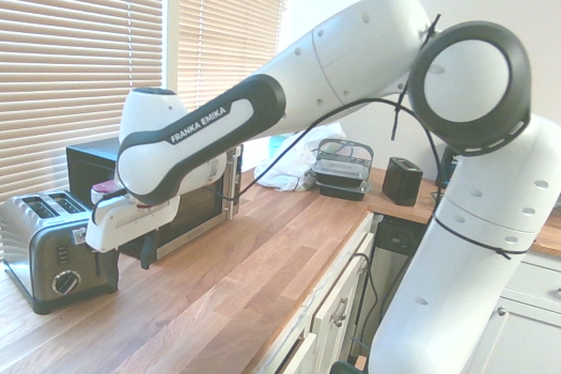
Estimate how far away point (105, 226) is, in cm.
65.7
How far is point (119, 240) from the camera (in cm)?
70.3
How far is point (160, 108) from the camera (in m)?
0.624
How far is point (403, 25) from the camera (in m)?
0.432
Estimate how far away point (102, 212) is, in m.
0.656
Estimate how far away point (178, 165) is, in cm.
53.2
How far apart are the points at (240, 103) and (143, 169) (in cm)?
15.3
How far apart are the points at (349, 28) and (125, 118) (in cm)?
35.2
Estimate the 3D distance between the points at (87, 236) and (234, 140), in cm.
31.9
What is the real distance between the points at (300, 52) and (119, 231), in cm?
39.9
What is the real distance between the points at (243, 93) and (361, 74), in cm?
13.3
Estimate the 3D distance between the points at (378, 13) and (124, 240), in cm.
50.6
